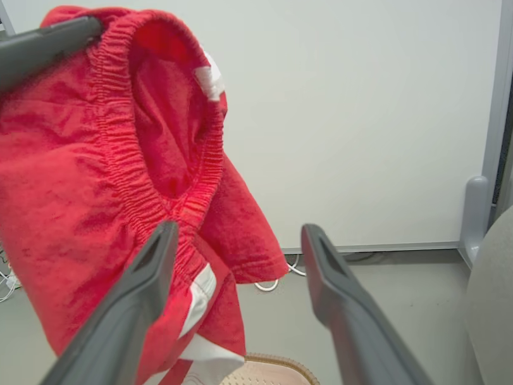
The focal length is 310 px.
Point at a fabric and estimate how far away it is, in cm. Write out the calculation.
Position in the image: (90, 157)
Opposite edges: (11, 262), (223, 153)
Size in the image = √((223 - 11)² + (262 - 153)²) = 238 px
Physical size ≈ 11.1 cm
Depth = focal length · physical size / size in the image = 310 · 11.1 / 238 = 14.5 cm
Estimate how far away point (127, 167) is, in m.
0.138
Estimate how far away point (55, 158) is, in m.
0.132
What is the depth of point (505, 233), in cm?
37.7
